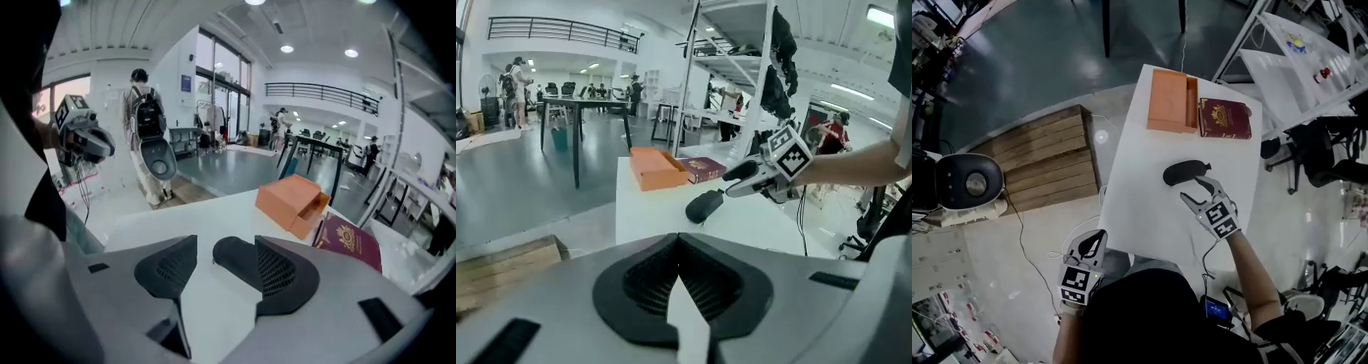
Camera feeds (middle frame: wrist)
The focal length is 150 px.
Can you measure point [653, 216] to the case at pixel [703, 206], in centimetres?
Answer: about 15.2 centimetres
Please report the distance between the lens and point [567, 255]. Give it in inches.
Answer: about 34.3 inches
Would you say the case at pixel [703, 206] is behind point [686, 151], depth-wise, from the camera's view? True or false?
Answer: false
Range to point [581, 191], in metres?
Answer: about 1.110 metres
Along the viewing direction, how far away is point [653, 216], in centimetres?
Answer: about 42.8 centimetres
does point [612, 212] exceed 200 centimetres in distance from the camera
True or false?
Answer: false
